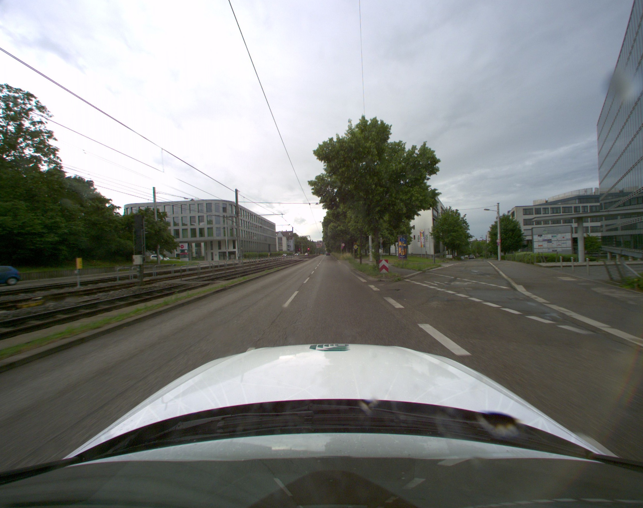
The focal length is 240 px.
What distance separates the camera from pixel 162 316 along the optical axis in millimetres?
6210

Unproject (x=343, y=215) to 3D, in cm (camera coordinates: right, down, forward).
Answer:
(192, -407, 2678)

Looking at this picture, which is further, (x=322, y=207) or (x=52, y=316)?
(x=322, y=207)

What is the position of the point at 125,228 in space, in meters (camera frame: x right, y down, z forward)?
(-27.77, -3.25, 33.39)

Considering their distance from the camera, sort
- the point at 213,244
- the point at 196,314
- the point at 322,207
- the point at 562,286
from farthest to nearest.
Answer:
the point at 213,244 → the point at 322,207 → the point at 562,286 → the point at 196,314

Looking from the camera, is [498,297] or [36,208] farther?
[36,208]

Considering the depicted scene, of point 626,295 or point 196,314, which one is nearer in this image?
point 196,314

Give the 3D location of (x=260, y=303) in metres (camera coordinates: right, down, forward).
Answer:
(-2.01, 1.55, 7.39)

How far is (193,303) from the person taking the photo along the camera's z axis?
25.3ft

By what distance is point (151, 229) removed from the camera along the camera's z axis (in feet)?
105

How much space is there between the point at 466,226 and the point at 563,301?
61.4m

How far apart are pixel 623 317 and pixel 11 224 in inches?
1398

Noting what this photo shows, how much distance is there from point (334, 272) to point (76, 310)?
14.2 metres

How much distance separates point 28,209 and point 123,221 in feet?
26.2

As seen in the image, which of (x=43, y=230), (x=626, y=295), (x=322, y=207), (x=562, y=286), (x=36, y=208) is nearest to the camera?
(x=626, y=295)

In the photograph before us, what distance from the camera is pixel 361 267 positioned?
1912 cm

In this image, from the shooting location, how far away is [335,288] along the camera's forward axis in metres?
10.1

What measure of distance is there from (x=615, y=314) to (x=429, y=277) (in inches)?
352

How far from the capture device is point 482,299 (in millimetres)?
7633

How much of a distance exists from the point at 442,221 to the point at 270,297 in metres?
61.8

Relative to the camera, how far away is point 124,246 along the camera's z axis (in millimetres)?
29838

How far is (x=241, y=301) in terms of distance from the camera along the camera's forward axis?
25.6 feet

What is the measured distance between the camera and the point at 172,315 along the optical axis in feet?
20.5
